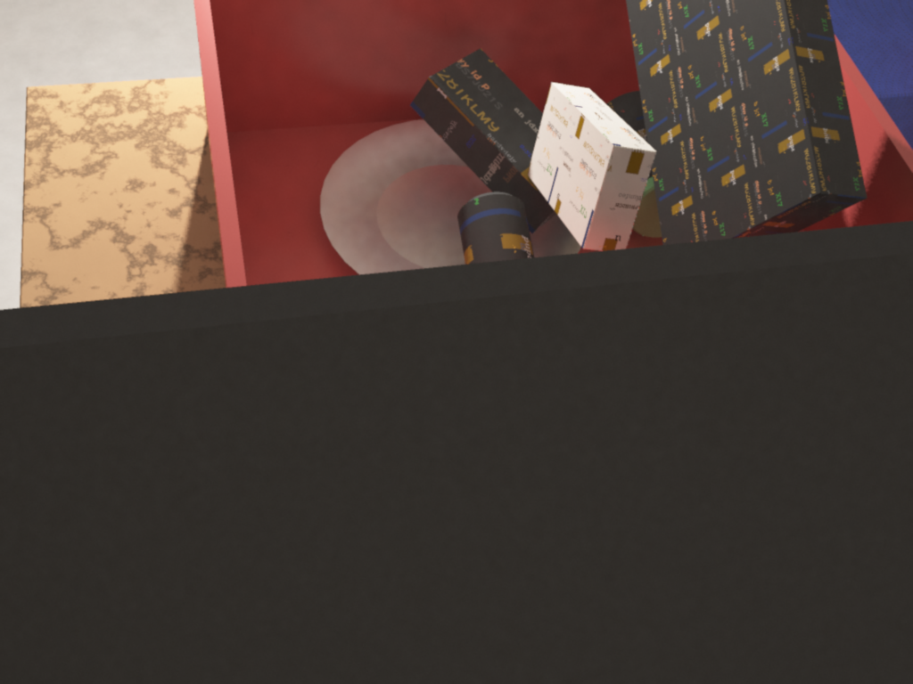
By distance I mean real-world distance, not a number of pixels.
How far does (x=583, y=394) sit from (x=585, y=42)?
0.694 metres

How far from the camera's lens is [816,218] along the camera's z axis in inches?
35.28

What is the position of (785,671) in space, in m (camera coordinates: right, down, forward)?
(0.294, 0.296, 0.988)

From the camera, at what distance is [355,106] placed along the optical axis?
1155mm

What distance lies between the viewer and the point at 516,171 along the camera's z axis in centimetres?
102.2

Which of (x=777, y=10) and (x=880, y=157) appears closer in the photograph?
(x=777, y=10)

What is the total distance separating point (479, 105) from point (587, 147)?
180 mm

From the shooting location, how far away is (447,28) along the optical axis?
43.35 inches

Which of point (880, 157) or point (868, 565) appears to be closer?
point (868, 565)

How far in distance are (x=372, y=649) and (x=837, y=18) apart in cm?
222.6

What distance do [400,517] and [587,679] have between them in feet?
1.169

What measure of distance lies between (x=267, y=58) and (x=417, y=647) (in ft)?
1.992

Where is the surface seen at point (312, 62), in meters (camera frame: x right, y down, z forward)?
(-0.144, -0.279, 1.100)

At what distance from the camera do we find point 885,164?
0.986 metres

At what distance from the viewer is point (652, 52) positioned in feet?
3.378

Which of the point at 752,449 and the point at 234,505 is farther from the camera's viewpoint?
the point at 752,449

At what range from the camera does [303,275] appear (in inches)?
40.70

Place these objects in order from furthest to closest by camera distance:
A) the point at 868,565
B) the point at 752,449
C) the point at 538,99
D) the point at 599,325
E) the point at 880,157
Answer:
the point at 538,99
the point at 880,157
the point at 868,565
the point at 752,449
the point at 599,325

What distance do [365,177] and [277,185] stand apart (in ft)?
0.288

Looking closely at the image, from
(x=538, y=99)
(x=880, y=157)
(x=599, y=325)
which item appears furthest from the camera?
(x=538, y=99)

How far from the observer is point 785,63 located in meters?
0.874

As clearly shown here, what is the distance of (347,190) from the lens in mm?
1091

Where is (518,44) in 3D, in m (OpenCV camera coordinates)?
(0.064, -0.307, 1.136)
